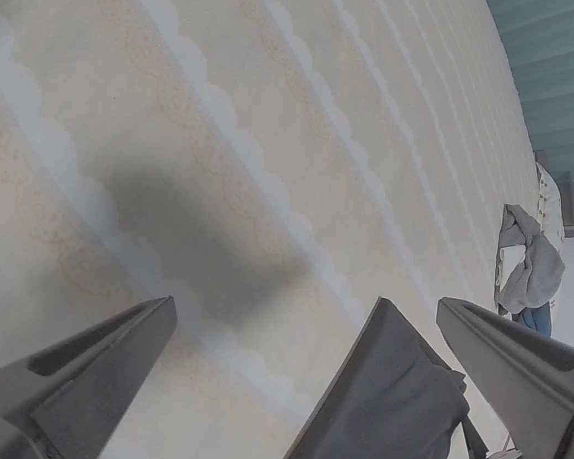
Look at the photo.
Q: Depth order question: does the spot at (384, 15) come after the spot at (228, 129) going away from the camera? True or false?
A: True
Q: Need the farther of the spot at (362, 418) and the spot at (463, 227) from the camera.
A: The spot at (463, 227)
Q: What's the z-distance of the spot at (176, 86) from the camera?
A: ~12.2 centimeters
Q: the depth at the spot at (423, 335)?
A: ~28.9 centimeters
